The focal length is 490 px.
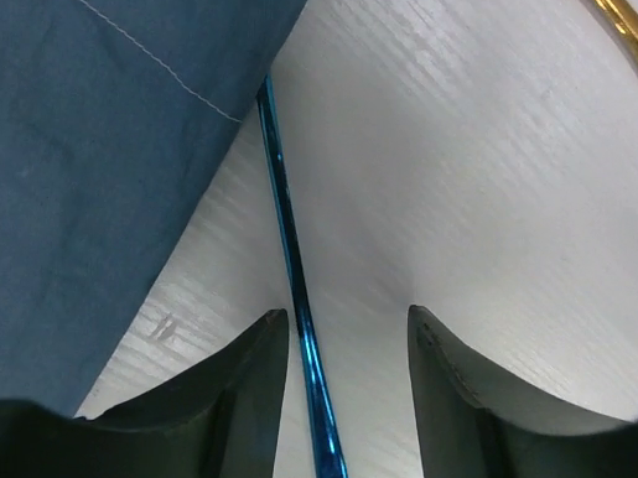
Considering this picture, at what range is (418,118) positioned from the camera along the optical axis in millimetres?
129

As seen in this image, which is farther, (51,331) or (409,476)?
(409,476)

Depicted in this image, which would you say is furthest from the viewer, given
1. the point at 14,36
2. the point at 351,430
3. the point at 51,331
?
the point at 351,430

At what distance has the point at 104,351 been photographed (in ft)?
0.472

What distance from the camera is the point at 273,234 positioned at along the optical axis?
137mm

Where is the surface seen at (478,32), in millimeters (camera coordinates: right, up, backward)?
(41, 52, -122)

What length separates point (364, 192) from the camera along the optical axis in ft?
0.441

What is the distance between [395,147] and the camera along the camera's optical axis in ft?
0.429

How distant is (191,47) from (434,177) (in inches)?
2.77

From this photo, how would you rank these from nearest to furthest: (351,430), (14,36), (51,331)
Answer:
(14,36) → (51,331) → (351,430)

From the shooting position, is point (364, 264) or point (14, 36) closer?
point (14, 36)

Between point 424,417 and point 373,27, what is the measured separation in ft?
0.314

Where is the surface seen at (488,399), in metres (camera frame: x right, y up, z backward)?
(0.028, -0.026, -0.077)

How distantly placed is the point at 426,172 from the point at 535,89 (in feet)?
0.119

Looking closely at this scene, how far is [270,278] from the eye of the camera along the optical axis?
0.141 metres

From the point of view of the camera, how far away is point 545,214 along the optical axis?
14.0 centimetres

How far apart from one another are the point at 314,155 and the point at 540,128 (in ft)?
0.207

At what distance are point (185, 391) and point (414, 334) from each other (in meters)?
0.068

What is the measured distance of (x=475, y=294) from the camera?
14.8cm

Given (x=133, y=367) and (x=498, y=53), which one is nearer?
(x=498, y=53)

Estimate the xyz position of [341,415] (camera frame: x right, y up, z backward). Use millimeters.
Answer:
(8, -59, -160)

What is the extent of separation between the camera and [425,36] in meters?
0.122

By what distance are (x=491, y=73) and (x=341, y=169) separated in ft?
0.153
